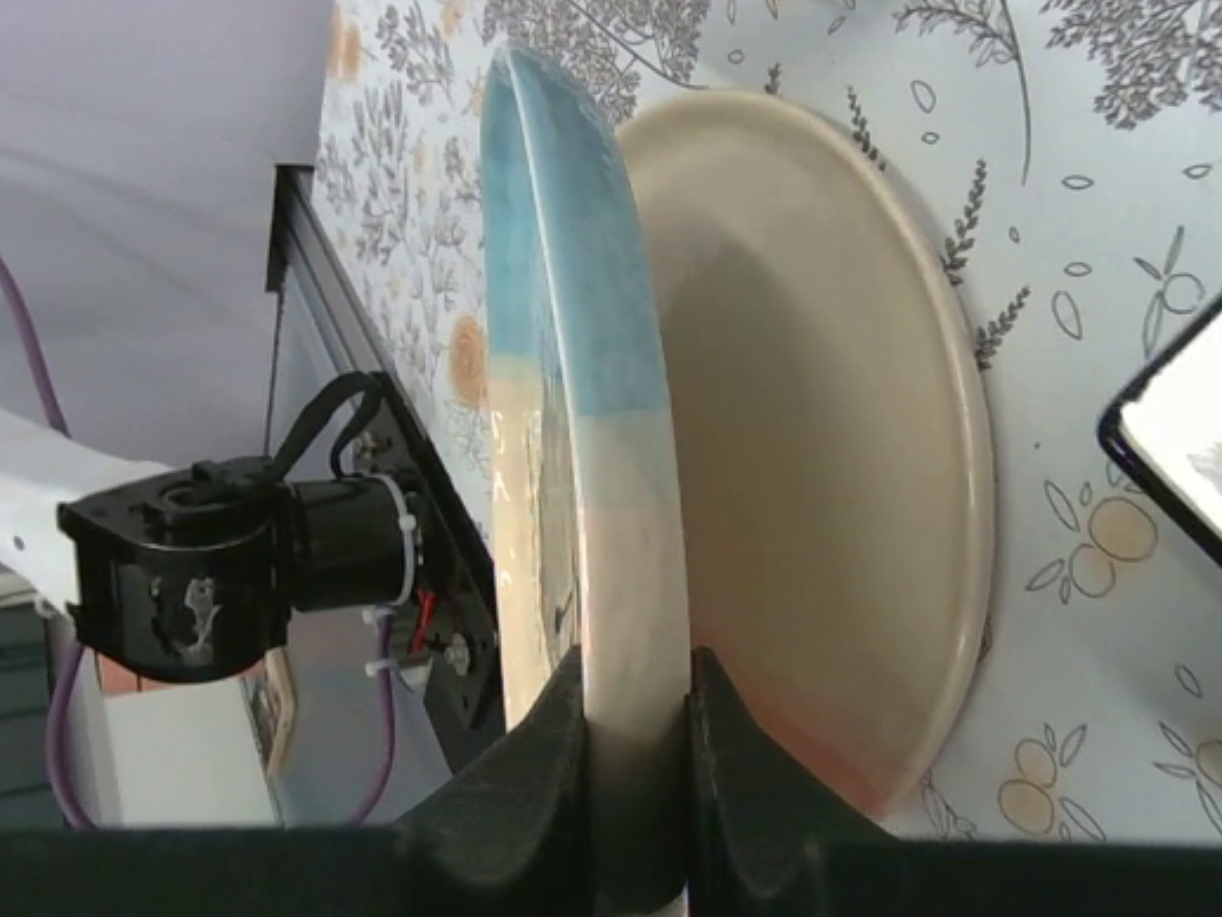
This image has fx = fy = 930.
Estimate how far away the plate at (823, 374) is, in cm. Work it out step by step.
Real span: about 16.4 cm
Edges: (776, 97), (883, 814)
Apparent span = sqrt((883 - 776)^2 + (814 - 97)^2) = 725 px
Distance from the camera = focal length * real span / apparent span = 930 * 16.4 / 725 = 21.0 cm
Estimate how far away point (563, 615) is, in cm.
26.8
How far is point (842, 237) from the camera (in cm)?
20.4
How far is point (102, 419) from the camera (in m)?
0.677
